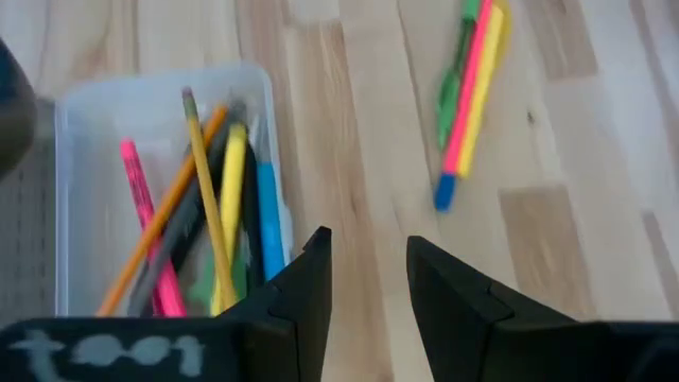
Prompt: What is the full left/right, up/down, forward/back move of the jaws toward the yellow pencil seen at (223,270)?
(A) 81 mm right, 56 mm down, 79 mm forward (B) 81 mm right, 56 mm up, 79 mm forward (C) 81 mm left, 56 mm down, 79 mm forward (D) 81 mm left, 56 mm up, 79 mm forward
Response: C

